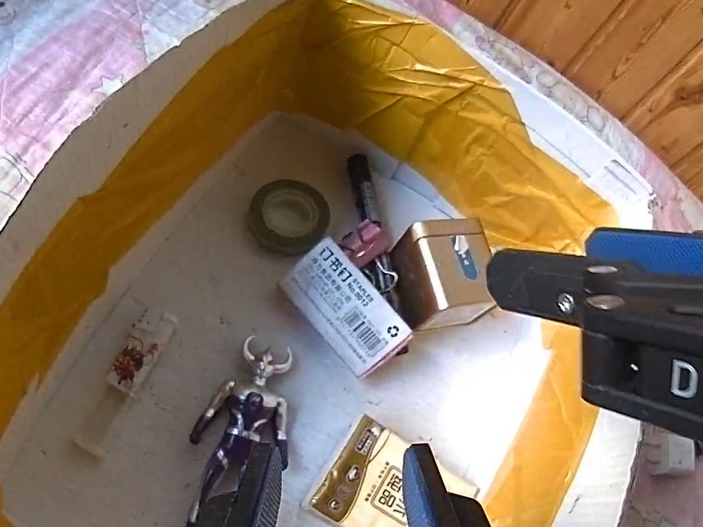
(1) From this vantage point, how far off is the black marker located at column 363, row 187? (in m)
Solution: 0.286 meters
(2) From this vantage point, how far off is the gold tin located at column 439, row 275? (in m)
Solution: 0.239 meters
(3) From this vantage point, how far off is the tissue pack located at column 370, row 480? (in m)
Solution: 0.215 meters
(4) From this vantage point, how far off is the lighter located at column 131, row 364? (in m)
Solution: 0.216 meters
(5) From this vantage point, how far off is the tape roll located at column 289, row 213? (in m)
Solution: 0.271 meters
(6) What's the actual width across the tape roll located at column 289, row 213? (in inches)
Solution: 1.9 inches
